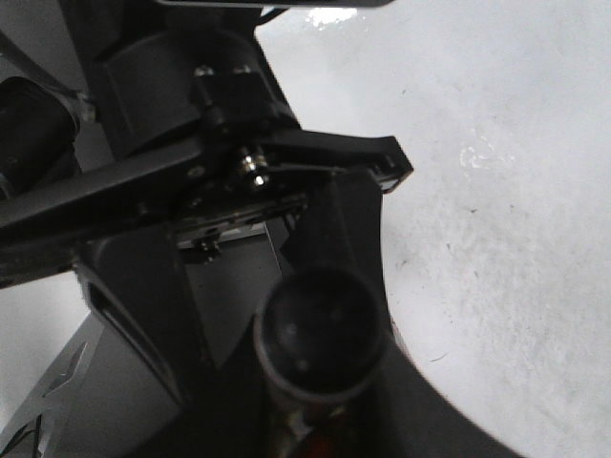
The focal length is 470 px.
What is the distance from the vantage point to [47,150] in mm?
156

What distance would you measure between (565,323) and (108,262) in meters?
0.224

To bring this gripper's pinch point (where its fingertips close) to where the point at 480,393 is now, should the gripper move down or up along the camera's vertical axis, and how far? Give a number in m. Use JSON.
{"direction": "down", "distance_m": 0.065}

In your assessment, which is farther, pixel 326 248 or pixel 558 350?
pixel 558 350

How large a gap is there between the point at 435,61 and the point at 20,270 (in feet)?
0.993

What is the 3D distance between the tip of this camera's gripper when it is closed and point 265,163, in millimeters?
52

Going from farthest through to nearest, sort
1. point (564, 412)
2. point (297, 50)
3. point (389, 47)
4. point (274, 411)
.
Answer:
point (297, 50)
point (389, 47)
point (564, 412)
point (274, 411)

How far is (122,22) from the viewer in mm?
133

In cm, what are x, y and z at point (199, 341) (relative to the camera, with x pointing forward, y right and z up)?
(11.8, -2.8, -3.1)

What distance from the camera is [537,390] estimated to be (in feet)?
0.792

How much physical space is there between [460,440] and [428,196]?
262mm

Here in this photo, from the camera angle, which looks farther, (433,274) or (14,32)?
(433,274)

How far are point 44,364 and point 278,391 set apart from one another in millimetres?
411

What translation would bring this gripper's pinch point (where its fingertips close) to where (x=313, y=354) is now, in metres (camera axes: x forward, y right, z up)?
(-0.038, 0.000, 0.009)

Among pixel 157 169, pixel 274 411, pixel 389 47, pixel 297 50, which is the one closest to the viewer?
pixel 274 411

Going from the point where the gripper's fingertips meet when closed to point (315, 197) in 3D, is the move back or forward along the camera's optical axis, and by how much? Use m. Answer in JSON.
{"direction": "forward", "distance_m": 0.040}

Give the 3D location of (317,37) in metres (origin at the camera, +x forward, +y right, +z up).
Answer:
(0.445, 0.008, 0.172)

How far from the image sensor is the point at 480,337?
0.268 meters

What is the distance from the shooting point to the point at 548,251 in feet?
0.837

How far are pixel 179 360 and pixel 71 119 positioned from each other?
0.335 ft

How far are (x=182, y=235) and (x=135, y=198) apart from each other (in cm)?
3.2

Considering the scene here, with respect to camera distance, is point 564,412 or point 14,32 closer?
point 14,32

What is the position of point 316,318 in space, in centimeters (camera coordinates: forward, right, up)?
(7.9, 0.1, -1.7)

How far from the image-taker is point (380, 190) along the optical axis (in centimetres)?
15.7

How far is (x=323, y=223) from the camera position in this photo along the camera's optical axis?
0.506 ft

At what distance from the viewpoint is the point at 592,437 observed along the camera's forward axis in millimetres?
221

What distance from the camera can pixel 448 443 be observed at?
0.211 ft
